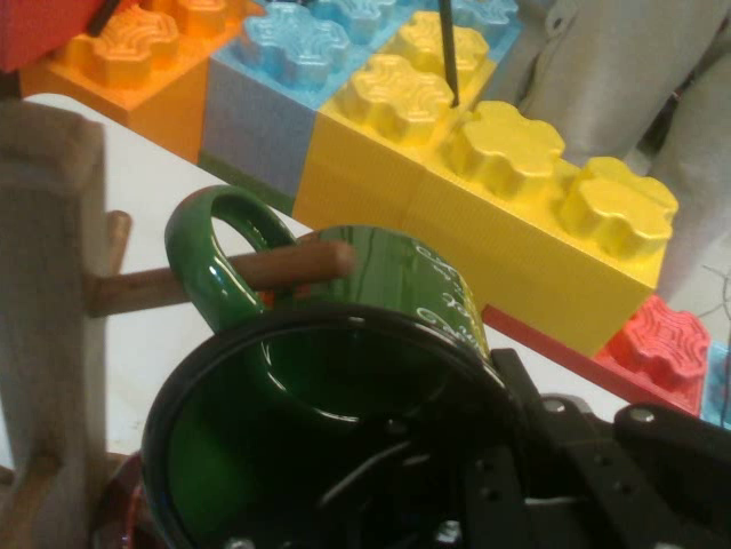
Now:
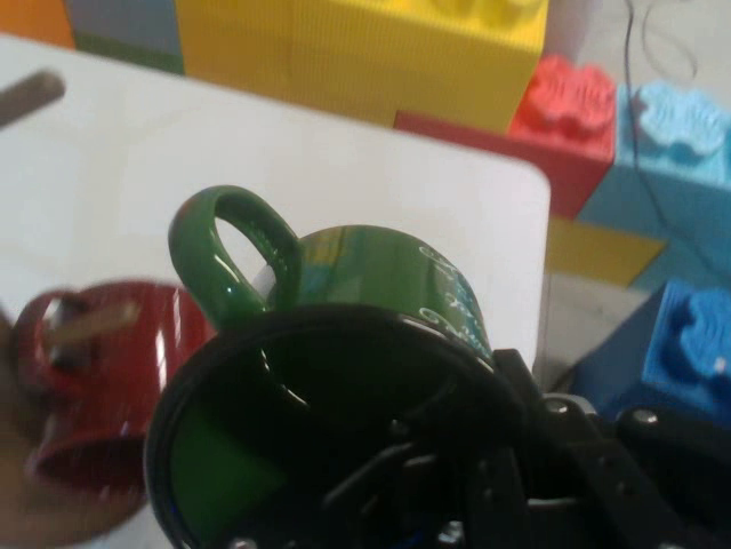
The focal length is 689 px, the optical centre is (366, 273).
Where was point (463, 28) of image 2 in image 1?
[578, 246]
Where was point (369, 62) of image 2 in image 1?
[474, 252]
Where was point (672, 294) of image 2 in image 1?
out of view
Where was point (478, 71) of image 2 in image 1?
[581, 290]
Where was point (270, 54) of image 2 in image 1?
[379, 219]
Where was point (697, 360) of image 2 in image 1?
out of view
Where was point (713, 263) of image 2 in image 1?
out of view
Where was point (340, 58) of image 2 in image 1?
[447, 242]
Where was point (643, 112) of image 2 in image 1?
out of view
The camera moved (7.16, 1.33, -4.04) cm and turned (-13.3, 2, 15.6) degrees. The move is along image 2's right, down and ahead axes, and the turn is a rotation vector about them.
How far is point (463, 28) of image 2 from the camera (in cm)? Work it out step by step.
Same point in image 1: (578, 246)
Lens distortion: small
Corrected for the turn = (578, 246) rotated by (13.3, -2, -15.6) degrees = (524, 28)
Shift in x = 524 - 463 = 61 px
Pixels from centre = 524 - 366 = 158 px
Depth = (focal length · move right - pixels from centre · move ahead) / shift = (689 · 7.16 - 158 · (-4.04)) / 61 = (4933.24 - (-638.32)) / 61 = 5571.56 / 61 = 91.3 cm
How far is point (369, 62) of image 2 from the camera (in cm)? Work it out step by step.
Same point in image 1: (474, 252)
Lens distortion: small
Corrected for the turn = (474, 252) rotated by (13.3, -2, -15.6) degrees = (421, 64)
Shift in x = 421 - 369 = 52 px
Pixels from centre = 421 - 366 = 55 px
Depth = (focal length · move right - pixels from centre · move ahead) / shift = (689 · 7.16 - 55 · (-4.04)) / 52 = (4933.24 - (-222.2)) / 52 = 5155.44 / 52 = 99.1 cm
